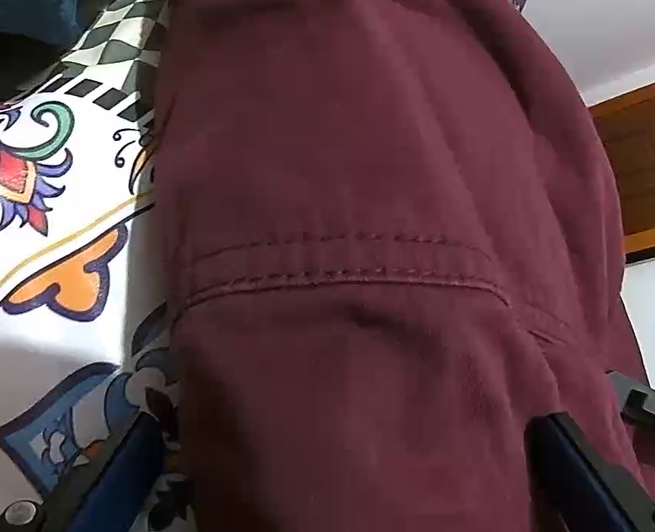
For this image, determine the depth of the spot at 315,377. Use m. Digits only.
0.082
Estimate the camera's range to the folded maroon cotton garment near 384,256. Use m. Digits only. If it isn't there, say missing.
0.089
